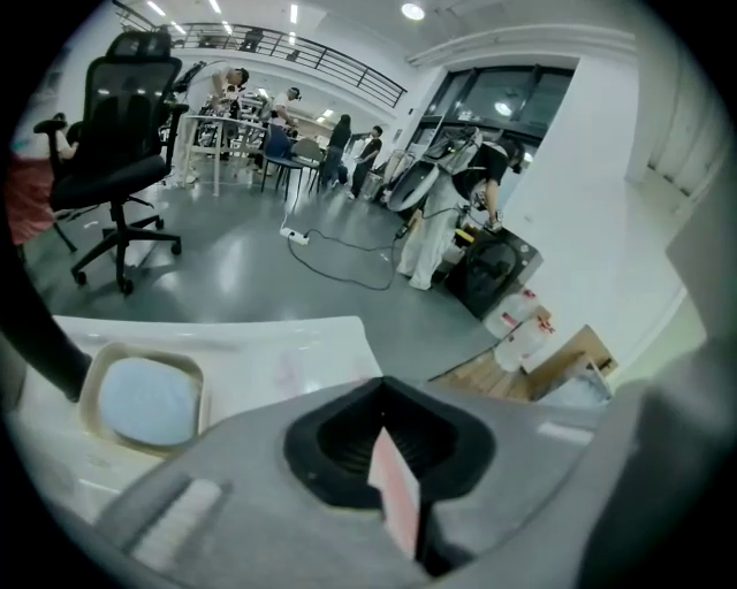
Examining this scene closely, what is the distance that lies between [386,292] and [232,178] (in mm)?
2510

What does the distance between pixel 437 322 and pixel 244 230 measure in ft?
5.158

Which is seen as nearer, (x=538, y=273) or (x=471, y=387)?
(x=471, y=387)

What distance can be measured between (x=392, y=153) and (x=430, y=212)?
4007mm

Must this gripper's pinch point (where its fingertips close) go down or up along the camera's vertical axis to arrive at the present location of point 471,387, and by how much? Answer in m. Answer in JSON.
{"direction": "down", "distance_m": 0.594}

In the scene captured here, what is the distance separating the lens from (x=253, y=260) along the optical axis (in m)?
0.875

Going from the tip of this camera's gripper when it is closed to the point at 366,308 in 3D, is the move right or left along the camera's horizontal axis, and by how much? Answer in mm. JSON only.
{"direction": "left", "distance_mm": 72}

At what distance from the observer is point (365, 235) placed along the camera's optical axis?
6.436 ft

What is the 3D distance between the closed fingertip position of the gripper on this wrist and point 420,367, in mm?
877

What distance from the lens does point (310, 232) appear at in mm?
1408

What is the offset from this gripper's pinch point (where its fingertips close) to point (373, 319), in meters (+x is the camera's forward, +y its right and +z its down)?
(0.881, -0.030, 0.111)

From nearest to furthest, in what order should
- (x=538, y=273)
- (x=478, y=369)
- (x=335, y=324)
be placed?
1. (x=335, y=324)
2. (x=478, y=369)
3. (x=538, y=273)

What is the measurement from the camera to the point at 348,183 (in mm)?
4846

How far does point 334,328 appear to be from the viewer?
194 mm

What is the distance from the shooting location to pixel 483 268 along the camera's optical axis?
1545 millimetres

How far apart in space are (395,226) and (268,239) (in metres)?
2.387

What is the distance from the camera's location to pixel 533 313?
1.402 meters

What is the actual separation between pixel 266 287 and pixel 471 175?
1.424 m

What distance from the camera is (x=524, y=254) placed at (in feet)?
4.045

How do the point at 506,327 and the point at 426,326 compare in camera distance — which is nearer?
the point at 426,326

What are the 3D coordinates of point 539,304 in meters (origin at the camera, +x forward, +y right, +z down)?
(1.500, 1.781, 0.149)

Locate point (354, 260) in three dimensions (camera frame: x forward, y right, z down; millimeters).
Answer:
(1389, -190, -247)

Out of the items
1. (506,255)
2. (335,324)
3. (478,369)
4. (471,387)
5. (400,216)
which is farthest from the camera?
(400,216)

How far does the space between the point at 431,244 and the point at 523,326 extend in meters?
1.113

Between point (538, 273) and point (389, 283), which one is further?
point (538, 273)

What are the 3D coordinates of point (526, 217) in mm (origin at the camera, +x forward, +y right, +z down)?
(1712, 1899, -931)

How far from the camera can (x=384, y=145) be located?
421.4cm
